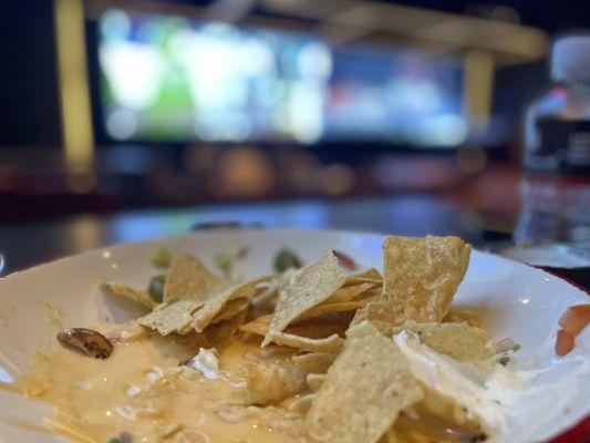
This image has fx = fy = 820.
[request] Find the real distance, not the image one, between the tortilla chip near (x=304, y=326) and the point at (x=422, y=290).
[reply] Around 6.2 cm.
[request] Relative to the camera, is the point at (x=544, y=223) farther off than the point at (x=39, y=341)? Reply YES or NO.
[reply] YES.
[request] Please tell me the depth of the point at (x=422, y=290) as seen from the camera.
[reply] Around 41.5 cm.
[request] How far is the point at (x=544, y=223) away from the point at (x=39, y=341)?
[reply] Around 31.7 cm.
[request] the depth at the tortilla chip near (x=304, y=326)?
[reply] Around 41.6 cm.
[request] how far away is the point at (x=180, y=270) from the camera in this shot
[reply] Around 44.4 cm.
